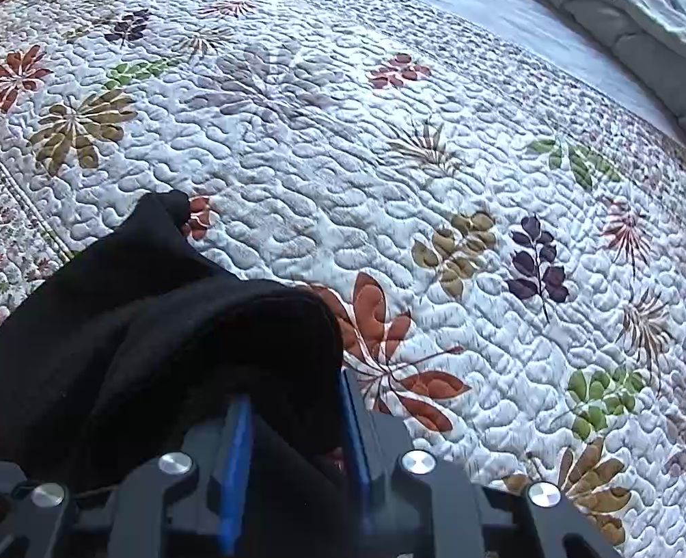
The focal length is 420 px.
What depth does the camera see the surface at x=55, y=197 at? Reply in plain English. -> I'd estimate 347 mm.
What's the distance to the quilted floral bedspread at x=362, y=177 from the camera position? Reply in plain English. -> It's 374 mm away.
